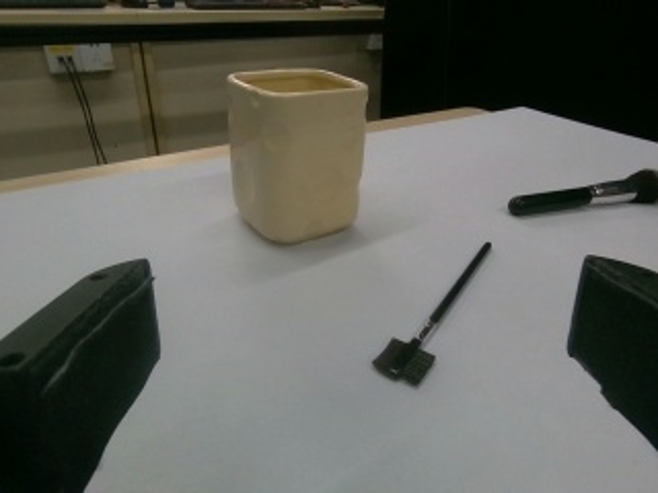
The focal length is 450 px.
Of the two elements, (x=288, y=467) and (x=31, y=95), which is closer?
(x=288, y=467)

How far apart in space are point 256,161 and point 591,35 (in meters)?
1.136

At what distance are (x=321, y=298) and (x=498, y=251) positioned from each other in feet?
0.479

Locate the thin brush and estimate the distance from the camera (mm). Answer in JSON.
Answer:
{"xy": [439, 315], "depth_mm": 262}

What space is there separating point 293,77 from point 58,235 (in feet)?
0.702

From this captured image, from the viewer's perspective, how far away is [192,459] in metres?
0.181

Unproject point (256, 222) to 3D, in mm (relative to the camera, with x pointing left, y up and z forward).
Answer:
(53, 17, 324)

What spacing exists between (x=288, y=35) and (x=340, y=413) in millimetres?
1206

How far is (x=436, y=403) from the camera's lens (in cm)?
21.1

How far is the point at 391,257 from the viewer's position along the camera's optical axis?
1.050 ft

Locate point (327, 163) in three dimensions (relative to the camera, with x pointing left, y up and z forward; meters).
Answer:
(0.001, 0.057, 0.303)

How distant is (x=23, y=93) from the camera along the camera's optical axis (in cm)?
117.9

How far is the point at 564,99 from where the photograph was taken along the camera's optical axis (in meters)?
1.184

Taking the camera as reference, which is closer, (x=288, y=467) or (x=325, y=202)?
(x=288, y=467)

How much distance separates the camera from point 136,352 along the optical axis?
3.14 inches

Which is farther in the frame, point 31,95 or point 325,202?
point 31,95

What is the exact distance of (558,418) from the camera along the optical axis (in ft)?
0.680

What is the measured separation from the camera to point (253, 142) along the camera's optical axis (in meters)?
0.292
